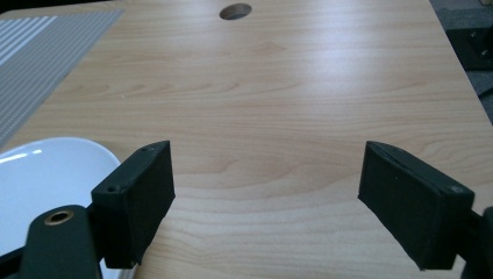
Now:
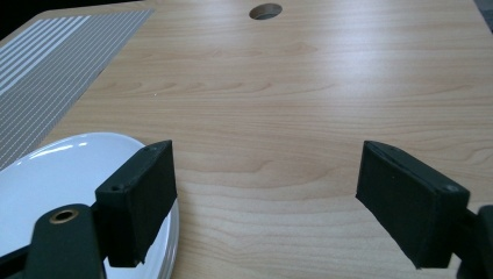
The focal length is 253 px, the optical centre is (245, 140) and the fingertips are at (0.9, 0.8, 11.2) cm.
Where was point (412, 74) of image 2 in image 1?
[373, 72]
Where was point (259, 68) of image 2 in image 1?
[228, 68]
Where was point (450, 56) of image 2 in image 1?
[408, 54]
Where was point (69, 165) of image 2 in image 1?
[27, 173]
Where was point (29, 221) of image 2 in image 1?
out of view
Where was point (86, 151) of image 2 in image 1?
[44, 158]
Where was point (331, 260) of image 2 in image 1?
[292, 256]
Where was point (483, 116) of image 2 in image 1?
[434, 111]
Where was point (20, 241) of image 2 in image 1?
out of view
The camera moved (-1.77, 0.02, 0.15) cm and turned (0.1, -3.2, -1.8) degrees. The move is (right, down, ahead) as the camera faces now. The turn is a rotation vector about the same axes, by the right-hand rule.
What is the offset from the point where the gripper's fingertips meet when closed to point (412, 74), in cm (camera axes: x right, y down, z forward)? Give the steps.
In image 1: (373, 72)
Lens distortion: small
Without the rotation = (373, 72) rotated by (-0.1, 3.2, 1.8) degrees = (393, 75)
Shift in x = 393 - 412 = -19 px
Pixels from centre = 393 - 245 = 148 px
Depth = (focal length * move right - pixels from centre * move ahead) / shift = (253 * (-1.77) - 148 * 0.15) / (-19) = (-447.81 - 22.2) / (-19) = -470.01 / (-19) = 24.7 cm
Right of the camera = (x - centre x) * depth / focal length = (412 - 245) * 24.7 / 253 = 16.3 cm
Down from the camera = (y - centre y) * depth / focal length = (74 - 140) * 24.7 / 253 = -6.4 cm
From the fingertips = (right, down, depth) - fingertips = (16.3, -6.4, 24.7) - (0.9, 0.8, 11.2) = (15.4, -7.2, 13.5) cm
Is that point where the fingertips would close? no
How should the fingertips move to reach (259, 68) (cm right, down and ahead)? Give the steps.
In image 1: (228, 68)
Lens distortion: small
Without the rotation = (228, 68) rotated by (-0.1, 3.2, 1.8) degrees = (244, 68)
Shift in x = 244 - 259 = -15 px
Pixels from centre = 244 - 245 = -1 px
Depth = (focal length * move right - pixels from centre * move ahead) / shift = (253 * (-1.77) - (-1) * 0.15) / (-15) = (-447.81 - (-0.15)) / (-15) = -447.66 / (-15) = 29.8 cm
Right of the camera = (x - centre x) * depth / focal length = (259 - 245) * 29.8 / 253 = 1.6 cm
Down from the camera = (y - centre y) * depth / focal length = (68 - 140) * 29.8 / 253 = -8.5 cm
From the fingertips = (right, down, depth) - fingertips = (1.6, -8.5, 29.8) - (0.9, 0.8, 11.2) = (0.7, -9.3, 18.6) cm
Is that point where the fingertips would close? no
